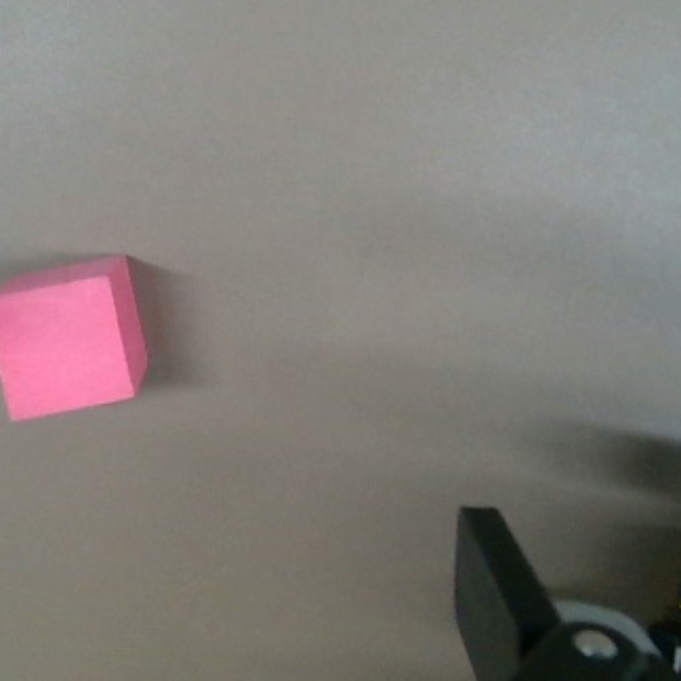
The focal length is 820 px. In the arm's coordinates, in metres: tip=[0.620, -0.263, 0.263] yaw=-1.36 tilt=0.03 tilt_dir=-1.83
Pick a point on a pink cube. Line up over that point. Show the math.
Pink cube: pixel (64, 328)
Where the gripper would land: (236, 310)
Error right in the image ≈ -0.077 m
Error up in the image ≈ 0.004 m
Image right, in the arm's axes = (cos(yaw), sin(yaw)) = (cos(-1.36), sin(-1.36)) = (0.209, -0.978)
Image up, in the arm's axes = (-sin(yaw), cos(yaw)) = (0.978, 0.209)
Move = error right * image right + error up * image up = -0.077 * (0.209, -0.978) + 0.004 * (0.978, 0.209) = (-0.012, 0.076) m
Target = tip + move = (0.620, -0.263) + (-0.012, 0.076) = (0.608, -0.187) m
Length of the move = sqrt((-0.012)^2 + 0.076^2) = 0.077 m
Lined up to begin with (within 0.02 m)? 0.077 >= 0.02, so no
